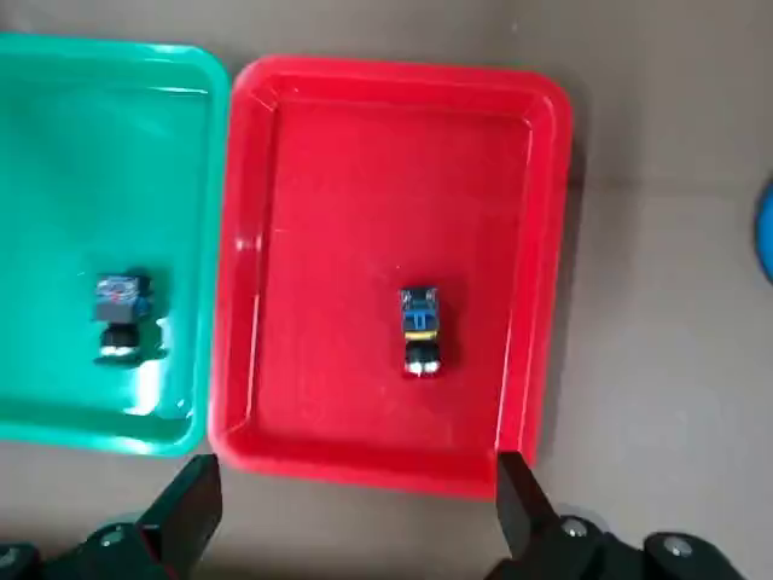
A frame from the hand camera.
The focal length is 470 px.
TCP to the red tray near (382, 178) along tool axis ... 25 centimetres
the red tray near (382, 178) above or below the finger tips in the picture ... above
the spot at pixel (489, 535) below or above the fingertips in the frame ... below
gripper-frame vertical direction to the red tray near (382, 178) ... up
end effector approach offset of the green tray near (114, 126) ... 26 centimetres
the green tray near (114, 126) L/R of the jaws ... left
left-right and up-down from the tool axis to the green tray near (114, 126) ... 23 centimetres left; 17 centimetres up
